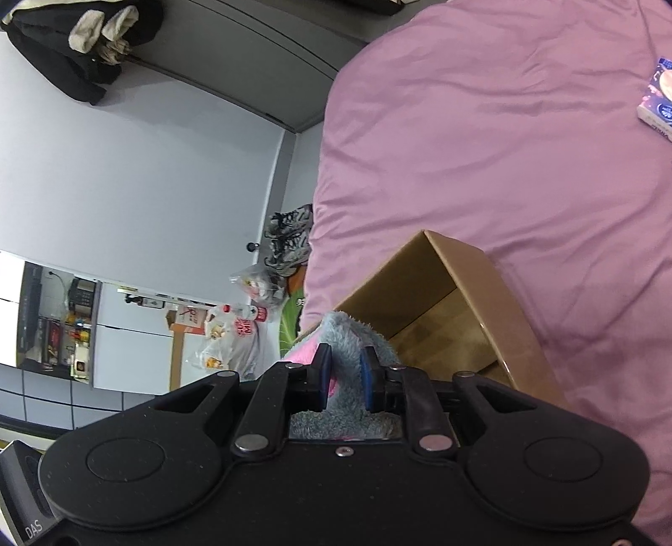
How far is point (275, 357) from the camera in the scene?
125.8 centimetres

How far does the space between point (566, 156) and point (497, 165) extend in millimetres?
67

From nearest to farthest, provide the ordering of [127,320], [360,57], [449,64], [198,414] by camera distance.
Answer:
[198,414], [449,64], [360,57], [127,320]

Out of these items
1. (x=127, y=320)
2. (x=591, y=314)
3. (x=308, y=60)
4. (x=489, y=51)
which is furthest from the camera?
(x=127, y=320)

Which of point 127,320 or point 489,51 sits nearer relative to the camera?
point 489,51

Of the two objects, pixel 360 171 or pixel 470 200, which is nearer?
pixel 470 200

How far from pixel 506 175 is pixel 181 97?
143.1 cm

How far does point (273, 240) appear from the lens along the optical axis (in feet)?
3.91

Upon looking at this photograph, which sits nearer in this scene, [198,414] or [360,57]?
[198,414]

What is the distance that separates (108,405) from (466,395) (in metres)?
3.06

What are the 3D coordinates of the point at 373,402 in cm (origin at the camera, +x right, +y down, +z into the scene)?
(0.9, 3.9, 9.2)

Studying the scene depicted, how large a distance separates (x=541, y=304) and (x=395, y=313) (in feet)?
0.39

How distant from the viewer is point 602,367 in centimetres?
15.3

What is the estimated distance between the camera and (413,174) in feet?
1.03

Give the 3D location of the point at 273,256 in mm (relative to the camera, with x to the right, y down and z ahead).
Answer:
(-276, -76, 1193)

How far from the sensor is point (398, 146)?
1.096 feet

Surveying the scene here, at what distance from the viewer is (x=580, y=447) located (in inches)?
1.73

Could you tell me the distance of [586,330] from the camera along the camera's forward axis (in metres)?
0.17

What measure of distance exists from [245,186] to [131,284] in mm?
675

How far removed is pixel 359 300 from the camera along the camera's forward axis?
0.22 meters

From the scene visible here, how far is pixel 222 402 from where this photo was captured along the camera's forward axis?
0.07 metres

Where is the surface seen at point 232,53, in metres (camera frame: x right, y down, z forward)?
(-0.454, -0.896, 0.967)

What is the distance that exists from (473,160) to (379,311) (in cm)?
16.9
